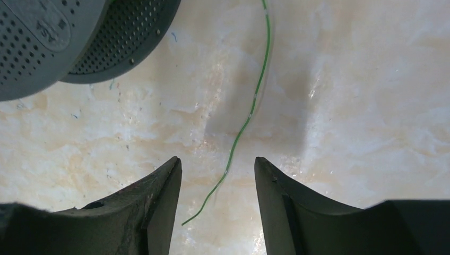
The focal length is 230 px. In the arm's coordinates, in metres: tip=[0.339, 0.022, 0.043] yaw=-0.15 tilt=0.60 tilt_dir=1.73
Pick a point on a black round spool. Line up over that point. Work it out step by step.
Black round spool: pixel (138, 18)
Spot straight below the gripper: (227, 144)
Gap right in the picture ≈ -0.061 m
Gap up in the picture ≈ 0.090 m
Picture right, in the arm's axes = (cos(yaw), sin(yaw)) = (cos(-0.15), sin(-0.15)) = (0.989, -0.149)
Picture up, in the arm's axes = (-sin(yaw), cos(yaw)) = (0.149, 0.989)
Move = gap right * picture right + gap up * picture up = -0.061 * (0.989, -0.149) + 0.090 * (0.149, 0.989) = (-0.047, 0.098) m
New position = tip + move = (0.339, 0.022) + (-0.047, 0.098) = (0.292, 0.120) m
Distance to move = sqrt((-0.047)^2 + 0.098^2) = 0.109 m
Already lined up (within 0.02 m)? 0.109 >= 0.02, so no
